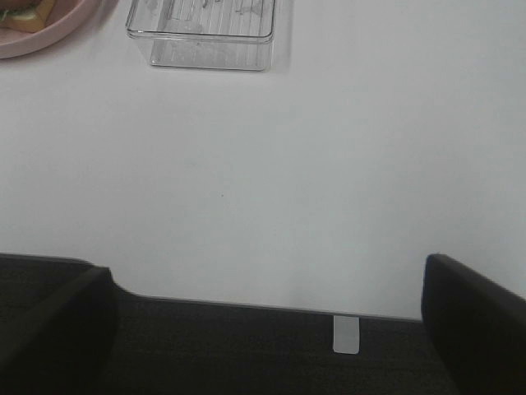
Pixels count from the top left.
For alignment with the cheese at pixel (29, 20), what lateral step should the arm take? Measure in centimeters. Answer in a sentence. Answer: The off-center distance of the cheese at pixel (29, 20) from the gripper centerline is 22.6cm left.
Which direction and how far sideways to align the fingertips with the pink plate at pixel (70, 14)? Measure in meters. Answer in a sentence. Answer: The lateral shift required before the jaws line up with the pink plate at pixel (70, 14) is 0.182m left.
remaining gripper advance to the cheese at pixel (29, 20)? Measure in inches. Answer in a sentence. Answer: The remaining forward travel before the fingers are even with the cheese at pixel (29, 20) is 13.7in.
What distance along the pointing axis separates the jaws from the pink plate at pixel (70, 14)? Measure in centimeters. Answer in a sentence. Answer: The gripper's remaining advance to be level with the pink plate at pixel (70, 14) is 34.1cm.
